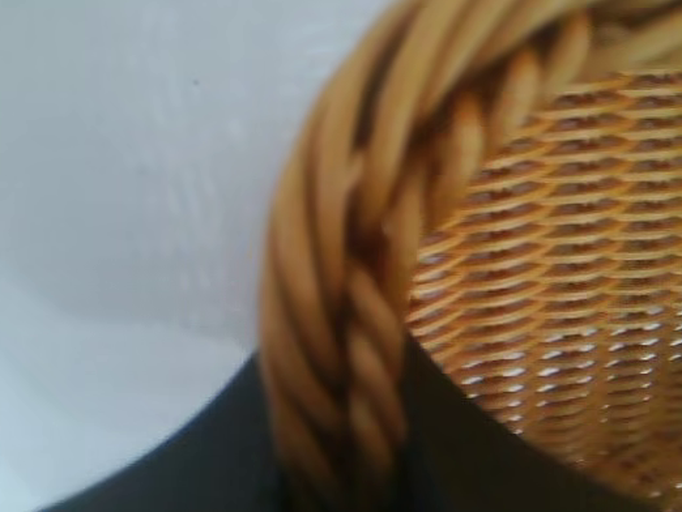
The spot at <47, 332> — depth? 18.5 centimeters
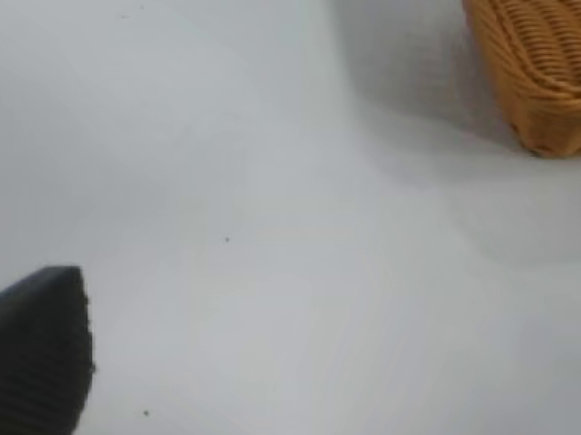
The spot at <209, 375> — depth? 39.1 centimeters
